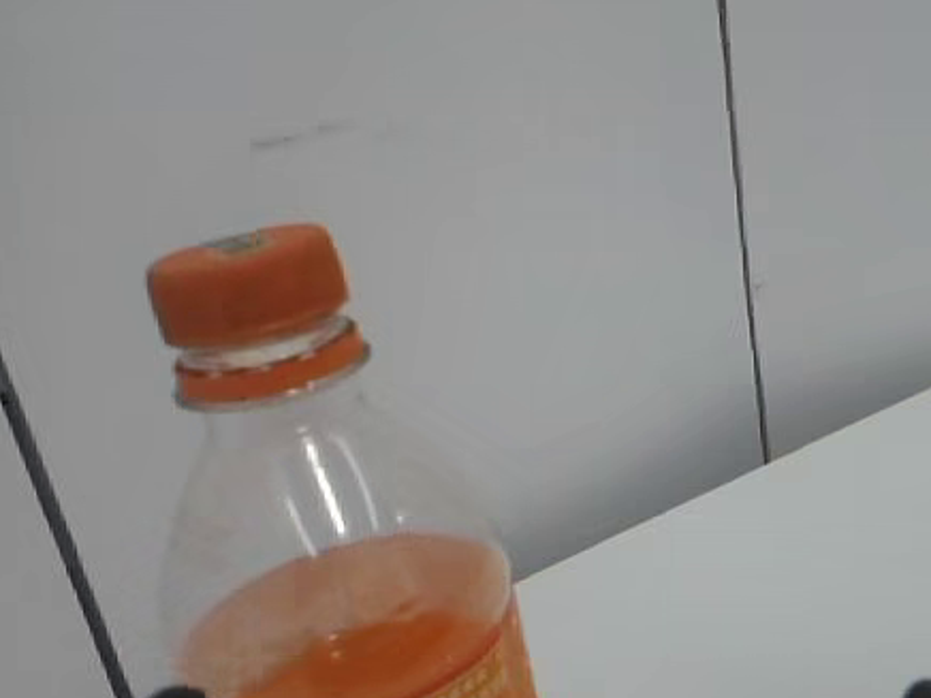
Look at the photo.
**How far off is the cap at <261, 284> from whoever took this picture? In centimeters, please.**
About 15.6 centimeters.

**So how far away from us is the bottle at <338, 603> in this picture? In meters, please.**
The camera is 0.165 meters from the bottle at <338, 603>.

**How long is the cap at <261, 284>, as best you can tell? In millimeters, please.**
Maybe 29 millimeters.

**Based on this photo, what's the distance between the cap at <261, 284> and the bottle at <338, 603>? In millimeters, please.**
50 millimeters

